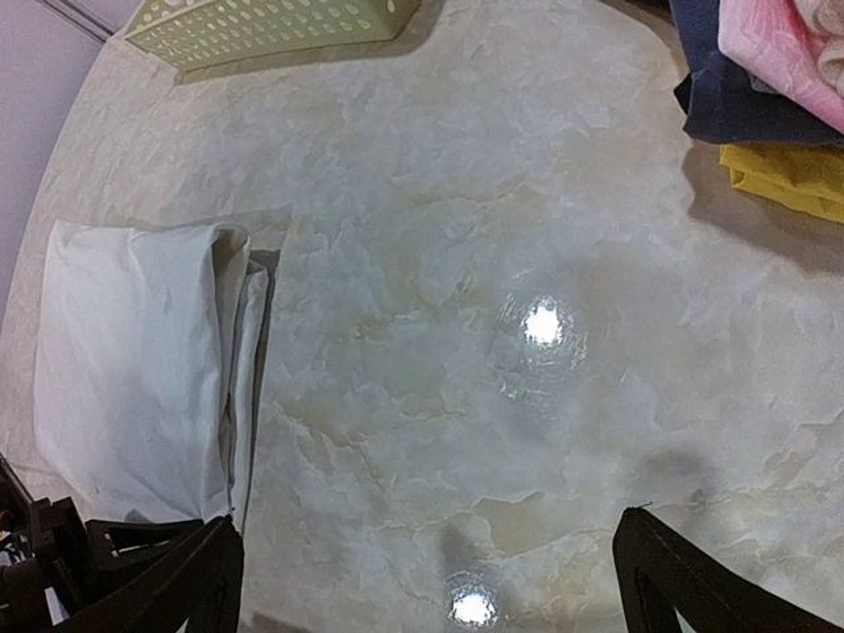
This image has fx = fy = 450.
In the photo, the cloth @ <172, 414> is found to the left of the gripper.
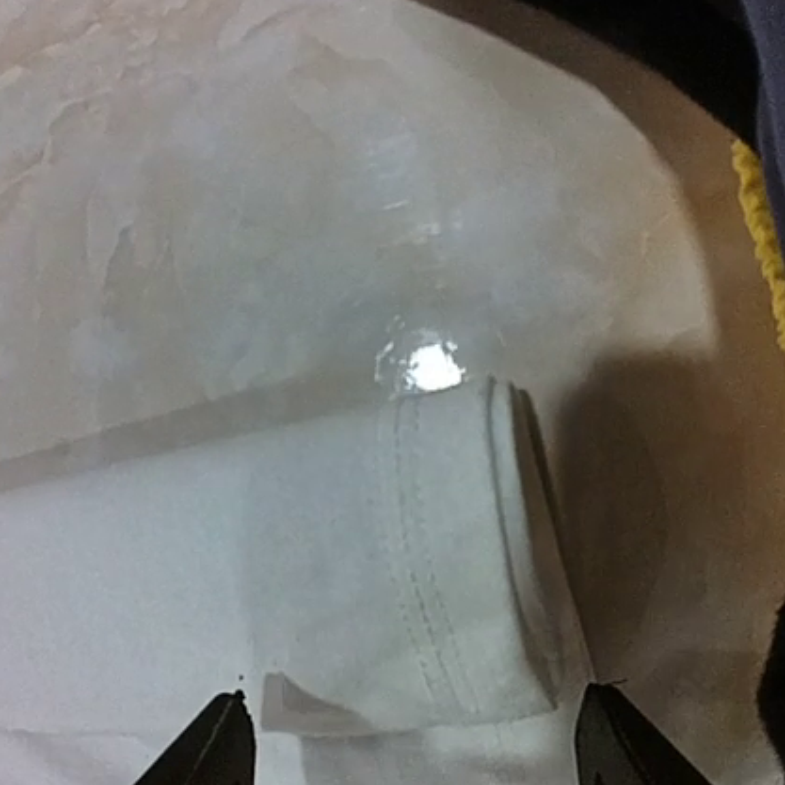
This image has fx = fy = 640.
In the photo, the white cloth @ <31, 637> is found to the left of the gripper.
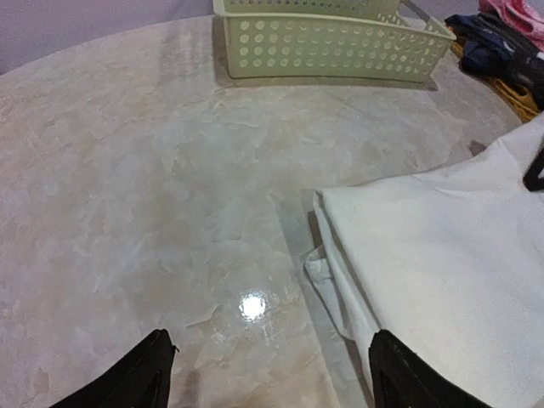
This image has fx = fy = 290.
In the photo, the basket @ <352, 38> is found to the right of the gripper.
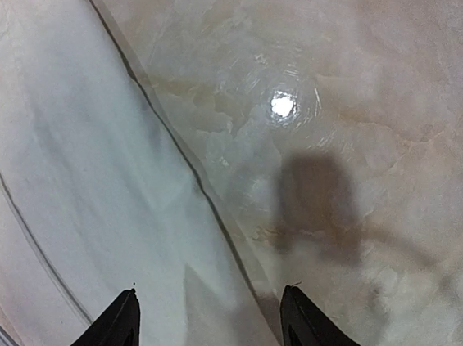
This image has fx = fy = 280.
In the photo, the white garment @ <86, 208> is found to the left of the gripper.
